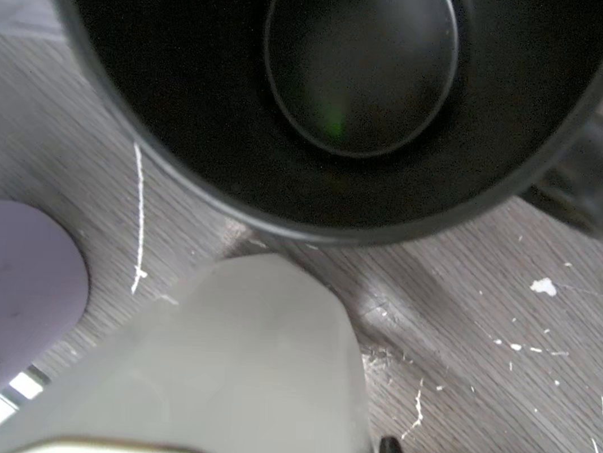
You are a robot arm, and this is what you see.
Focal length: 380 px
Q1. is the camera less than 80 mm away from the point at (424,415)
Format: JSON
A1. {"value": false}

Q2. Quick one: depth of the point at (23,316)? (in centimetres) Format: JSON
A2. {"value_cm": 14.7}

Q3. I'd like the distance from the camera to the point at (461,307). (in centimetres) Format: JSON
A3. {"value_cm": 15.3}

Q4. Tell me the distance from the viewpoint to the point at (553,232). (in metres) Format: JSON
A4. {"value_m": 0.139}

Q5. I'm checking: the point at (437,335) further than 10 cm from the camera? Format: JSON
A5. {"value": true}

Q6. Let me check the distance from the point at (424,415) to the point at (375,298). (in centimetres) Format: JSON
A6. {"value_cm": 6.1}

